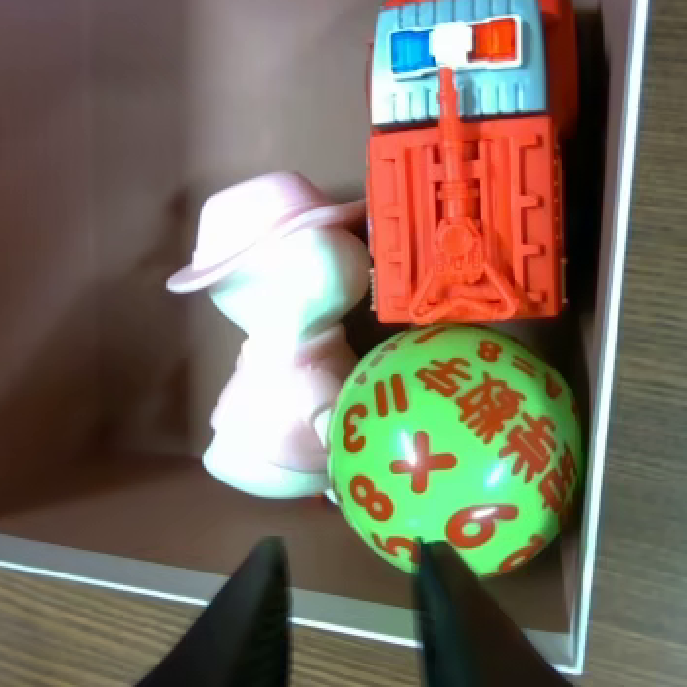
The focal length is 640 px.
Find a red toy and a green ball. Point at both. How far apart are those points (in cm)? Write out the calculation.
Red toy: pixel (472, 61), depth ≈ 14.3 cm
Green ball: pixel (455, 421), depth ≈ 15.1 cm
Gap across the image ≈ 8.3 cm
Depth gap = 15.1 − 14.3 = 0.8 cm
Straight-line distance = √(gap across the image² + depth gap²) = √(8.3² + 0.8²) = 8.3 cm
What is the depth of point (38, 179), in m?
0.223
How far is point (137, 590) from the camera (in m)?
0.160
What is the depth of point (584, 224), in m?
0.199
